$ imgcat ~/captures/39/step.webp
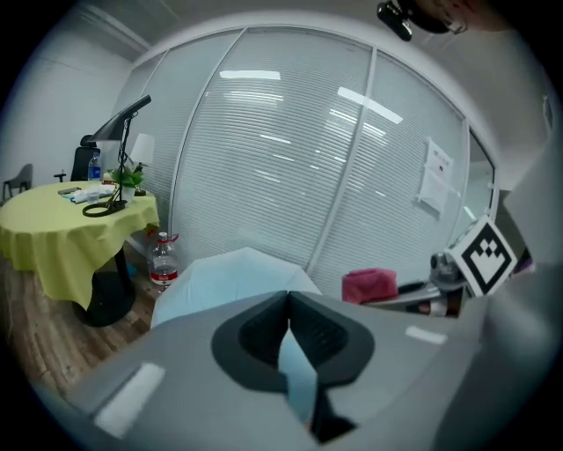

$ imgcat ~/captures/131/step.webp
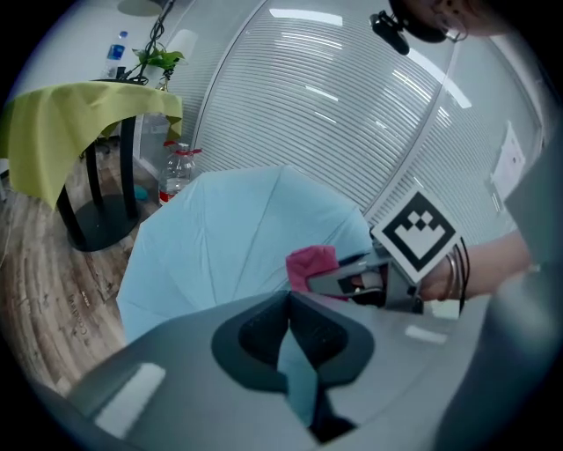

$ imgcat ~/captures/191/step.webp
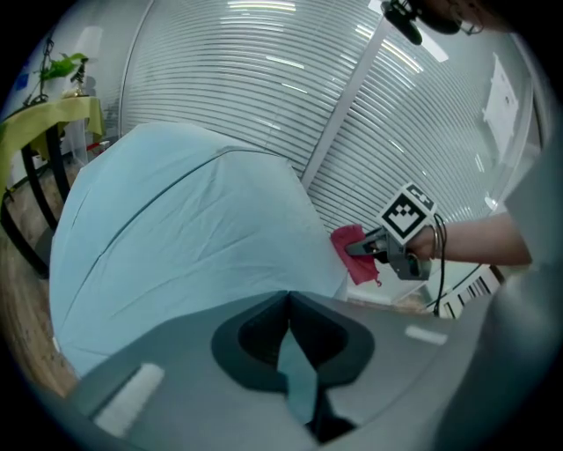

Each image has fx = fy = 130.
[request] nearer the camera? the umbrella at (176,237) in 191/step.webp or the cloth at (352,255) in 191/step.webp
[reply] The umbrella, it seems.
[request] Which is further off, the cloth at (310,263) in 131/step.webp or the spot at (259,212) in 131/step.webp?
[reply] That's the spot at (259,212) in 131/step.webp.
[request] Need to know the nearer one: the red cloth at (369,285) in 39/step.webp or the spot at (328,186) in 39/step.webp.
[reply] the red cloth at (369,285) in 39/step.webp
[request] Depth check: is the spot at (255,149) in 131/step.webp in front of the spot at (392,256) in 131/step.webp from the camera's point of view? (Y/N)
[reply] N
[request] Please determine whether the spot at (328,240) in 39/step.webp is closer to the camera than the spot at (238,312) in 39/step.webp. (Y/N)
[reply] N
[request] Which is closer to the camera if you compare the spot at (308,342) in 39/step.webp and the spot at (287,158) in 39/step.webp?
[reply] That would be the spot at (308,342) in 39/step.webp.
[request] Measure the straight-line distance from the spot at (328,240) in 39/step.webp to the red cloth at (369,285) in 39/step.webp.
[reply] 72.7 centimeters or so.
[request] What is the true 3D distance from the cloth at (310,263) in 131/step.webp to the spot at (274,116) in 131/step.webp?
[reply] Around 72.5 centimeters, point to point.
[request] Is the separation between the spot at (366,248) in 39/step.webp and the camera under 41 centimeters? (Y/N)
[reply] N
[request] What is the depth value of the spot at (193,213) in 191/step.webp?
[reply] The depth is 12.4 centimeters.
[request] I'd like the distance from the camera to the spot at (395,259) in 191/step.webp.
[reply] The spot at (395,259) in 191/step.webp sits about 17.9 centimeters away.
